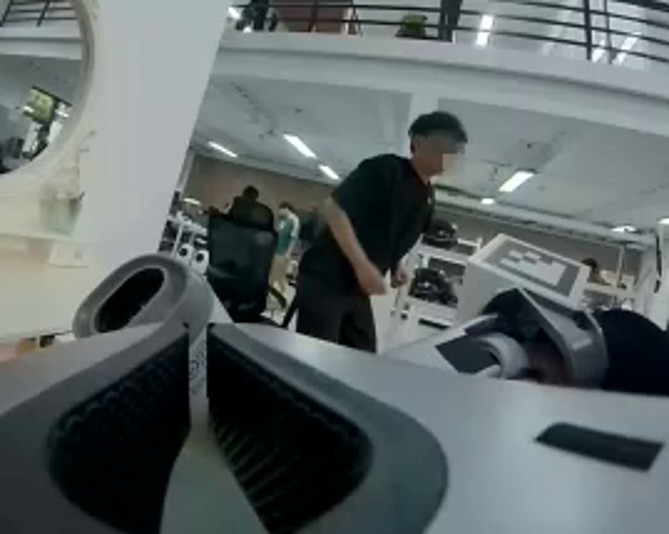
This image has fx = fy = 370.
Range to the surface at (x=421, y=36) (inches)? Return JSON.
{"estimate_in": 125.8}
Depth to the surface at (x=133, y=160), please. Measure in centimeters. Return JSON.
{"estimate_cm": 111.4}
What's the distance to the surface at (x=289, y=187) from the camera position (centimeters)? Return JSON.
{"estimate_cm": 598.5}
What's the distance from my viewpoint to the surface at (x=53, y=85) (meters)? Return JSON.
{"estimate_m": 0.724}
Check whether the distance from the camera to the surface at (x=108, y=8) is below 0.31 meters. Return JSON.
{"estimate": false}
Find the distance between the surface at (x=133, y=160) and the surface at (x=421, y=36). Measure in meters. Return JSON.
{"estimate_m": 3.164}
